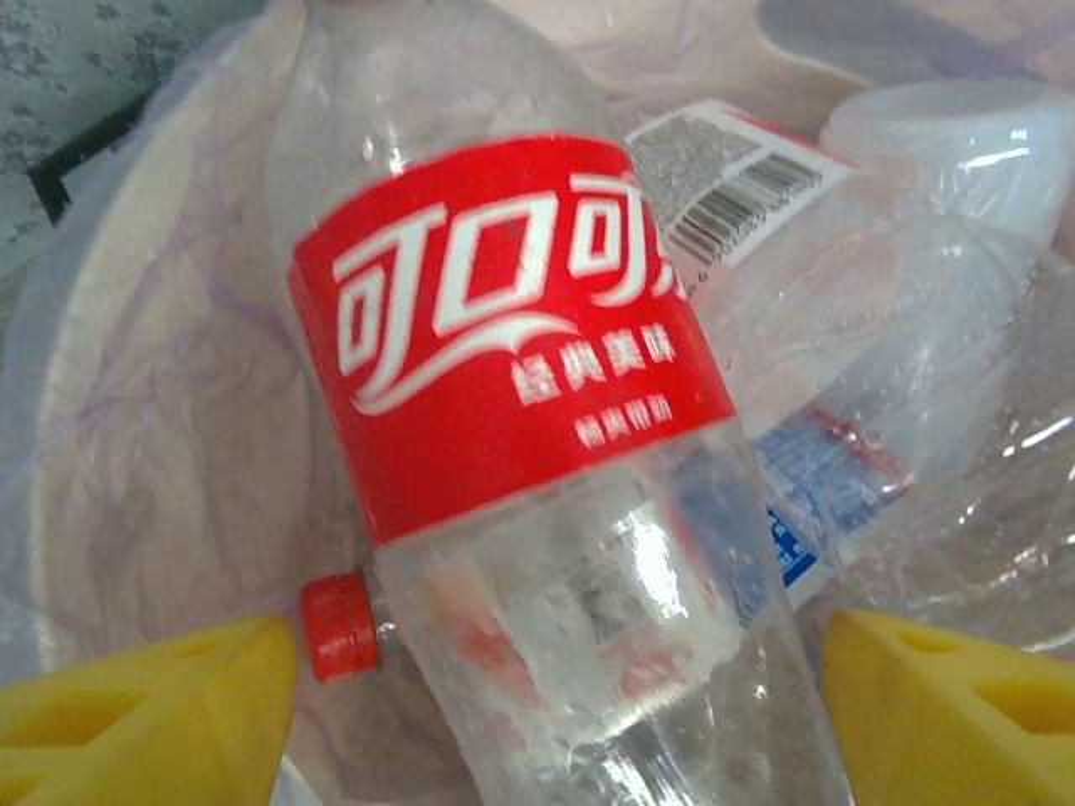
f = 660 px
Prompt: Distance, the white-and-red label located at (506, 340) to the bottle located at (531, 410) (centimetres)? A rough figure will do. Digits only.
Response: 1

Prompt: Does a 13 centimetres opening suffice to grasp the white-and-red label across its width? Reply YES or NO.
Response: YES

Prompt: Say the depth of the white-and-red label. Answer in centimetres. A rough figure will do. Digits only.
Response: 9

